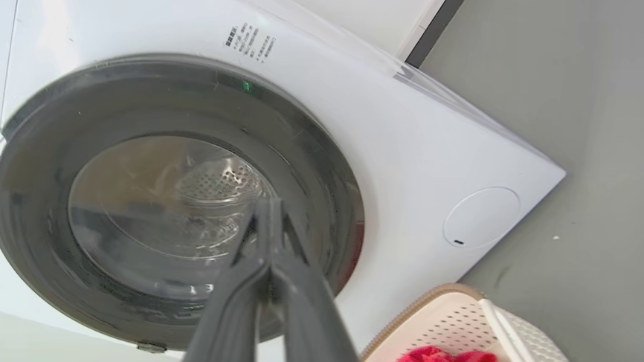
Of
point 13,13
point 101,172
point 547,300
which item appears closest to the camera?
point 13,13

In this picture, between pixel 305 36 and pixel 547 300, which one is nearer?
pixel 305 36

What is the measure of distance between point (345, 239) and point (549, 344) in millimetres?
280

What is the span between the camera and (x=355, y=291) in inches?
24.24

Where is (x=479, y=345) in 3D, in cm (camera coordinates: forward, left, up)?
(55.7, -22.3, -23.7)

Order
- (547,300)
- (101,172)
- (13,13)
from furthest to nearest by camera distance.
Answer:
(547,300)
(101,172)
(13,13)

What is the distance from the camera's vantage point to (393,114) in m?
0.456

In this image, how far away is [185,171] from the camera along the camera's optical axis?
0.497 m

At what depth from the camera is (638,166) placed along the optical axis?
0.523m

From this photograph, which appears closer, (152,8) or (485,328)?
(152,8)

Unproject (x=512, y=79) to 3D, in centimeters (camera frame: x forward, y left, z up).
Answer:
(77.1, -36.2, 19.6)

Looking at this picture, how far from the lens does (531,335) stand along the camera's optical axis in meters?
0.478

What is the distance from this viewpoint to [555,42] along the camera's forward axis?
0.719m

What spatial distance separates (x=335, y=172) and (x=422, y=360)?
33.5cm

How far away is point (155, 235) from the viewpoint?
545 mm

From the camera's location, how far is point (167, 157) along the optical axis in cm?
47.4

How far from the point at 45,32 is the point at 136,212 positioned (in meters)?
0.266

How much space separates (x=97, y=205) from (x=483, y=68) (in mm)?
806

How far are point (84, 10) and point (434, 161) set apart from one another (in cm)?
44.0

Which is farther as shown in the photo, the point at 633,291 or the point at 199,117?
the point at 633,291

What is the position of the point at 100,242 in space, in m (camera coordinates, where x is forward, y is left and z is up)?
(0.521, 0.343, -0.096)

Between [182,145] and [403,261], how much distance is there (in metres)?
0.377

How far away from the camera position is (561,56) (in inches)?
27.52
